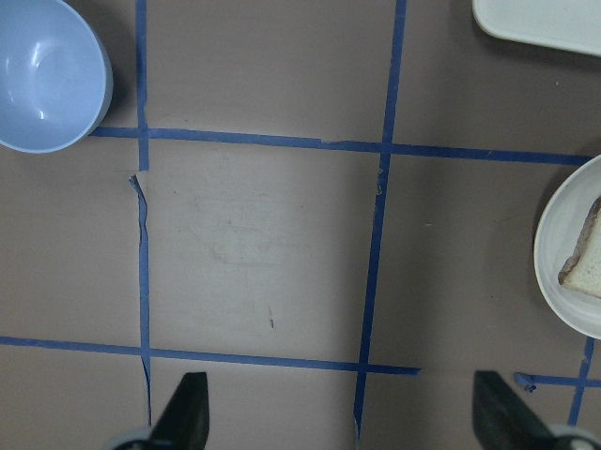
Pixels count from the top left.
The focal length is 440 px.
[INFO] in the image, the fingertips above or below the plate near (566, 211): Below
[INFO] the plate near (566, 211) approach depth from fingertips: 11.0 in
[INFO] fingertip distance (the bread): 14.6 in
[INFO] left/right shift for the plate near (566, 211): Right by 9.7 in
